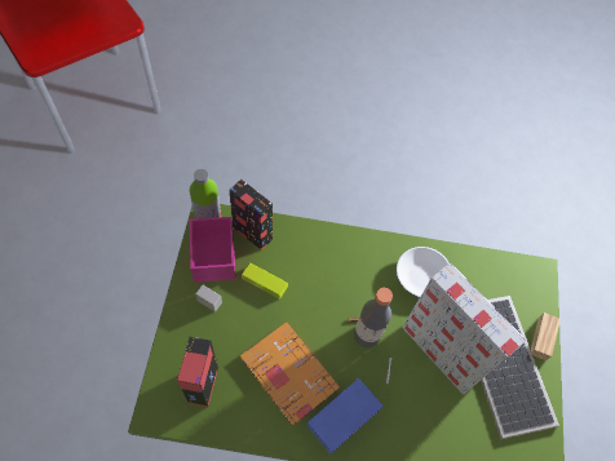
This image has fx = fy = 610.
Of the point at (566, 393) and the bowl at pixel (419, 267), the camera is closer to the bowl at pixel (419, 267).
The nearer to the camera, of the book at pixel (290, 373) and the point at (598, 300), is the book at pixel (290, 373).
Between the point at (199, 367) and the point at (563, 354), the one more in the foreground is the point at (199, 367).
